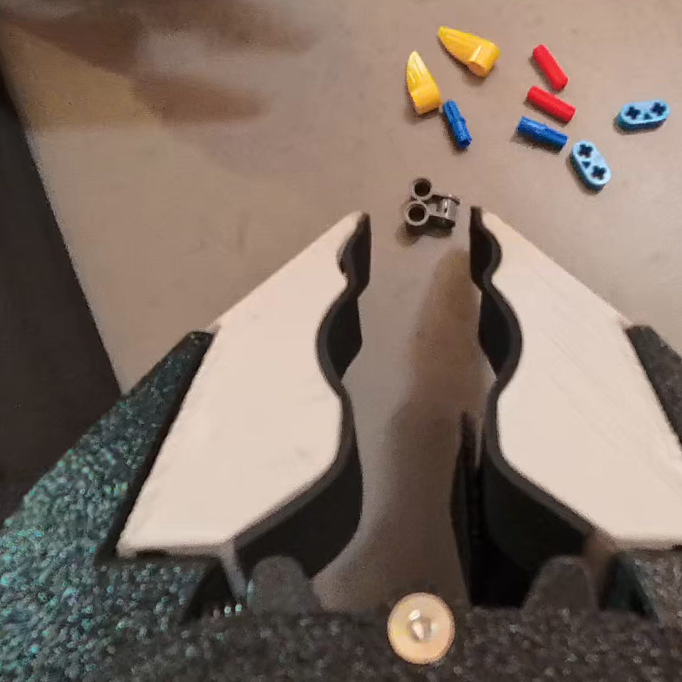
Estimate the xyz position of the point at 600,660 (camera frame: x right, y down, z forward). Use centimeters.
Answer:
(2.3, 2.8, 5.0)

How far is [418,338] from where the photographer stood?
0.16 meters

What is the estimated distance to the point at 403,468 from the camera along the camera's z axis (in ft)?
0.50

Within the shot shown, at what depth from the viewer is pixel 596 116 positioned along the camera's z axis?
6.20 inches

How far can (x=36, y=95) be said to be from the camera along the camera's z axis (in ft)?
0.63

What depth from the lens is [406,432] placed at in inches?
6.06

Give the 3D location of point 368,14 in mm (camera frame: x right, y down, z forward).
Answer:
(10, -112, 177)

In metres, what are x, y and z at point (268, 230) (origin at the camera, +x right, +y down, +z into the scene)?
(-0.021, -0.035, 0.171)

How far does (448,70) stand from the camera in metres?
0.17

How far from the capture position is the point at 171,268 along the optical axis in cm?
17.4

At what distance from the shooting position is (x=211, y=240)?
17.3 centimetres

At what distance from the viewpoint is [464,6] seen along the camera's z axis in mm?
172
